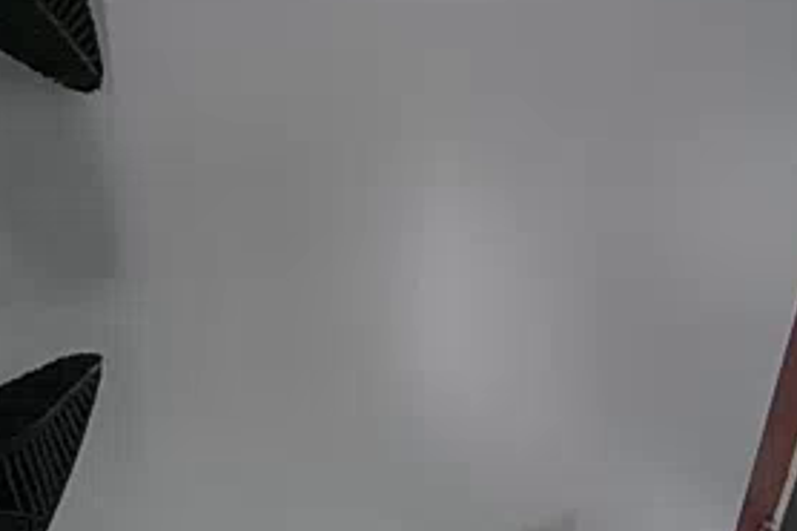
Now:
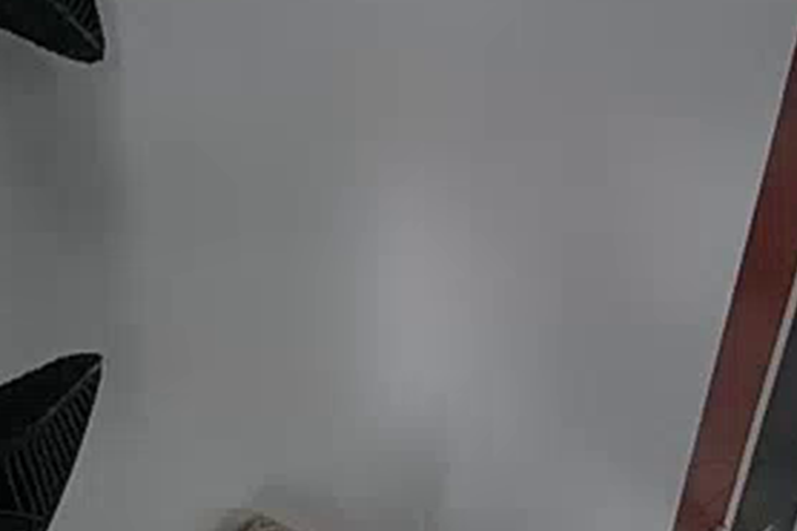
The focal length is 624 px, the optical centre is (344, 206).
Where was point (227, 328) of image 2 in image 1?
[277, 298]
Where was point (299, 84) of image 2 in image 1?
[355, 26]
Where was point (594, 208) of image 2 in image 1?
[670, 173]
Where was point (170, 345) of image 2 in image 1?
[216, 315]
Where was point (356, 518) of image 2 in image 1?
[412, 505]
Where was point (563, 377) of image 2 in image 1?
[631, 358]
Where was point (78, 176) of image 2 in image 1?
[116, 125]
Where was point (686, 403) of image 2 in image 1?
[759, 388]
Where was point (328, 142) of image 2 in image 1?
[386, 92]
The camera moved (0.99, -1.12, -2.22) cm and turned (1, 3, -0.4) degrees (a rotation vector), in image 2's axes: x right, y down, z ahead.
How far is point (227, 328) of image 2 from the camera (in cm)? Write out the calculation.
Same point in image 1: (277, 298)
Lens distortion: small
Corrected for the turn = (277, 298) rotated by (-1, -3, 0.4) degrees = (243, 309)
Parallax in y = 309 - 328 = -19 px
Pixels from centre = 309 - 206 = 103 px
Depth = (focal length * move down - pixels from centre * move ahead) / parallax = (624 * (-1.12) - 103 * (-2.22)) / (-19) = (-698.88 - (-228.66)) / (-19) = -470.22 / (-19) = 24.7 cm
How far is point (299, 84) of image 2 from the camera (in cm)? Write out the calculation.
Same point in image 1: (355, 26)
Lens distortion: small
Corrected for the turn = (355, 26) rotated by (-1, -3, 0.4) degrees = (324, 38)
Parallax in y = 38 - 84 = -46 px
Pixels from centre = 38 - 206 = -168 px
Depth = (focal length * move down - pixels from centre * move ahead) / parallax = (624 * (-1.12) - (-168) * (-2.22)) / (-46) = (-698.88 - 372.96) / (-46) = -1071.84 / (-46) = 23.3 cm
